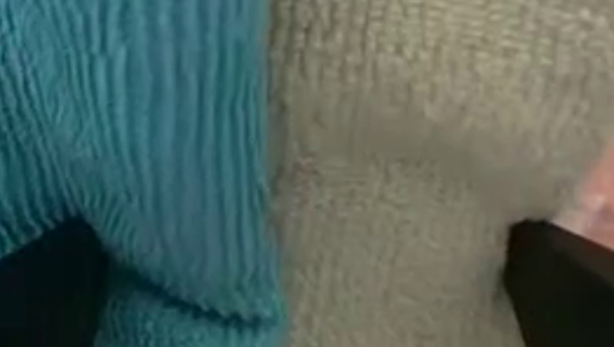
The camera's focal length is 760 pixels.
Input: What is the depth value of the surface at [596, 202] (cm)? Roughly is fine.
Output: 15
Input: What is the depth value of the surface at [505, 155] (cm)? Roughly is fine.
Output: 11
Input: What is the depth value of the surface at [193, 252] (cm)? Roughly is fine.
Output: 10
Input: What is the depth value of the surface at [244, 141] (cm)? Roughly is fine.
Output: 9
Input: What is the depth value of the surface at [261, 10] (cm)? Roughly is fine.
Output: 9
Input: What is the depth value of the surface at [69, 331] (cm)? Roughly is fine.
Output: 9
